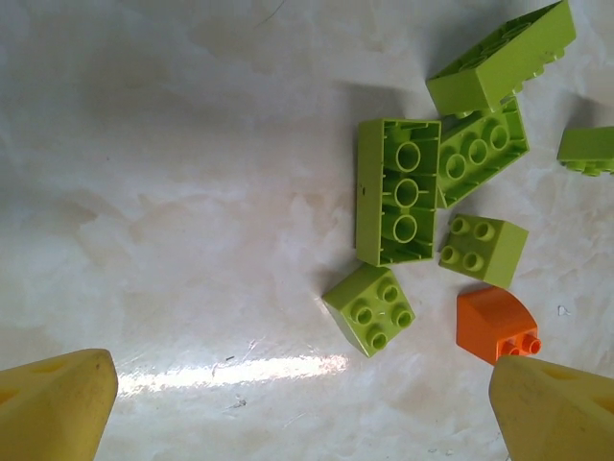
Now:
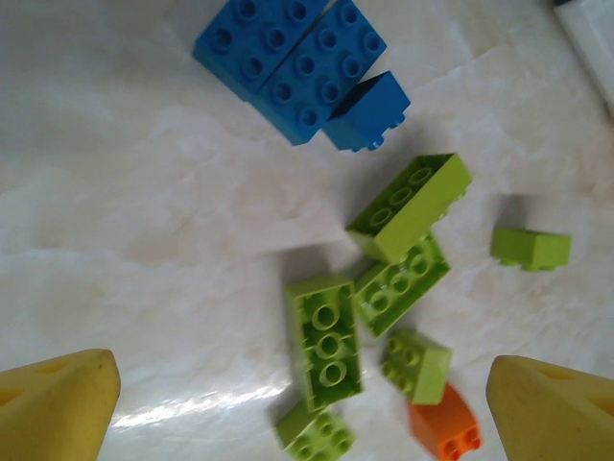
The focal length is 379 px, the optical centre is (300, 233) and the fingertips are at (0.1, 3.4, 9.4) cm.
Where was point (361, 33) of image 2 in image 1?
out of view
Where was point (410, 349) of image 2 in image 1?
[483, 223]
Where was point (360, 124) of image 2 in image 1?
out of view
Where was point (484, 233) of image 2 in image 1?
[555, 133]
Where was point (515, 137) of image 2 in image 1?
[598, 35]
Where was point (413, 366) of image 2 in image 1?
[487, 241]
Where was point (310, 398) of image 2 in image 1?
[378, 249]
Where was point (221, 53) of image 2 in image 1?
out of view
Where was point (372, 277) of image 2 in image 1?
[453, 133]
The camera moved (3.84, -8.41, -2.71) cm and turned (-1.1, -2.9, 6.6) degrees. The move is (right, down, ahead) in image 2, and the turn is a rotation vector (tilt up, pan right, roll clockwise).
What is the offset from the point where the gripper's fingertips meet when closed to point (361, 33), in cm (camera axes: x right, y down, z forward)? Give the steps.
Same point in image 1: out of view, so can't triangulate
Estimated depth ≈ 17.6 cm
Right of the camera = (x - centre x) × depth / focal length = (361 - 300) × 17.6 / 379 = 2.8 cm
Down from the camera = (y - centre y) × depth / focal length = (33 - 233) × 17.6 / 379 = -9.3 cm
Offset = (right, down, depth) - fingertips = (2.8, -9.3, 17.6) - (0.1, 3.4, 9.4) = (2.7, -12.7, 8.2) cm
Is that point where the fingertips would close? no
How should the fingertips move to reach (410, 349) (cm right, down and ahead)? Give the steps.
Same point in image 1: (483, 223)
Lens distortion: small
Corrected for the turn = (483, 223) rotated by (1.1, 2.9, -6.6) degrees = (505, 193)
Parallax in y = 193 - 349 = -156 px
Pixels from centre = 193 - 233 = -40 px
Depth = (focal length × move down - pixels from centre × move ahead) / parallax = (379 × (-8.41) - (-40) × (-2.71)) / (-156) = (-3187.39 - 108.4) / (-156) = -3295.79 / (-156) = 21.1 cm
Right of the camera = (x - centre x) × depth / focal length = (410 - 300) × 21.1 / 379 = 6.1 cm
Down from the camera = (y - centre y) × depth / focal length = (349 - 233) × 21.1 / 379 = 6.5 cm
Offset = (right, down, depth) - fingertips = (6.1, 6.5, 21.1) - (0.1, 3.4, 9.4) = (6.0, 3.1, 11.7) cm
Is that point where the fingertips would close? no
